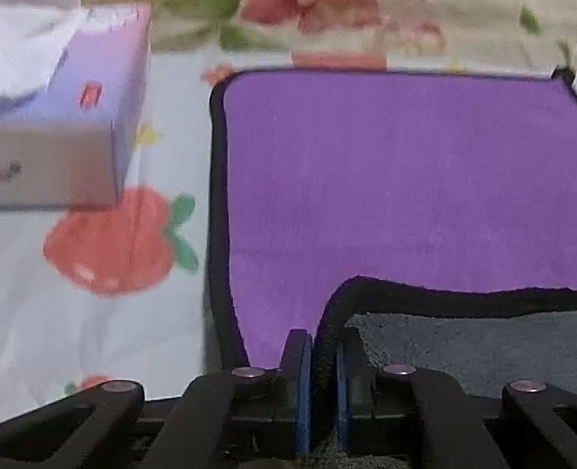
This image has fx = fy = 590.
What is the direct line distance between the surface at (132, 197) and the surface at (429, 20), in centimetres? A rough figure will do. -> 40 centimetres
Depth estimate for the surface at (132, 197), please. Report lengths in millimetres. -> 315 millimetres
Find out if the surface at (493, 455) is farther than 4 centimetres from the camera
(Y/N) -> Y
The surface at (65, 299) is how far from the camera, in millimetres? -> 258 millimetres
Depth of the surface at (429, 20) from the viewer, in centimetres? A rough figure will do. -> 57 centimetres
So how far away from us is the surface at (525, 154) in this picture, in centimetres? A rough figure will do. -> 37 centimetres
